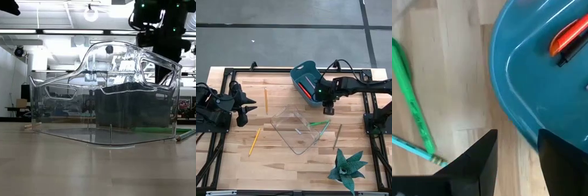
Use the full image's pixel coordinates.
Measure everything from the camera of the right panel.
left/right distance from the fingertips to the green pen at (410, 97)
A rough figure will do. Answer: 11 cm to the left
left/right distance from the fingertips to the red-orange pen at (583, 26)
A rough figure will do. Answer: 8 cm to the right
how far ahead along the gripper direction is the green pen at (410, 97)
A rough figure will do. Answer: 10 cm
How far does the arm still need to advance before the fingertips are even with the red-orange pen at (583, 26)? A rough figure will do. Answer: 13 cm
